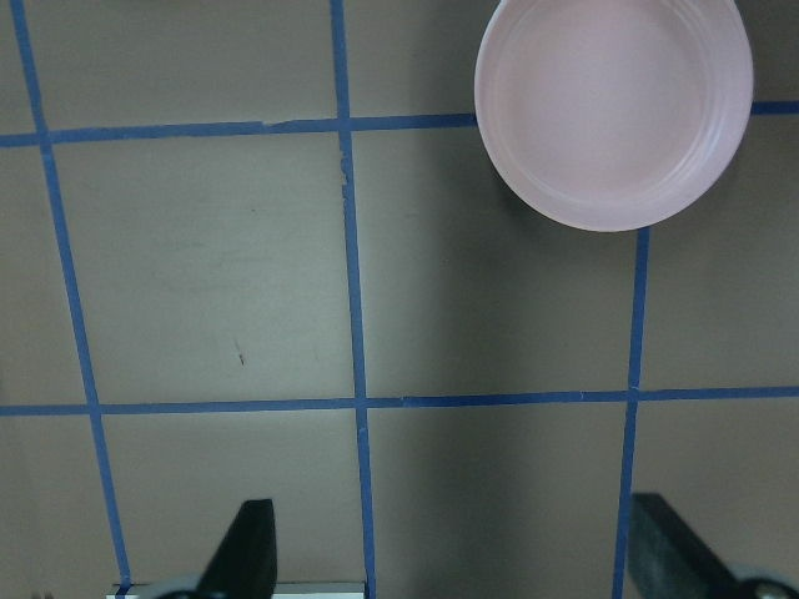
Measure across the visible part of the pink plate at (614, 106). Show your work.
Actual size ≈ 20.2 cm
Edges: (476, 116), (749, 116)
Apparent size = 749 - 476 = 273 px
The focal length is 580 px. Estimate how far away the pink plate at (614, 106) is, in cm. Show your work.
Distance from the camera = focal length * actual size / apparent size = 580 * 20.2 / 273 = 42.9 cm
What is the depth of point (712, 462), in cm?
53.0
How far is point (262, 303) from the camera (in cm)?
49.9
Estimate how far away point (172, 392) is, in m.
0.52
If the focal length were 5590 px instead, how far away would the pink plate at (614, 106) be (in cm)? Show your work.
Distance from the camera = focal length * actual size / apparent size = 5590 * 20.2 / 273 = 413.6 cm
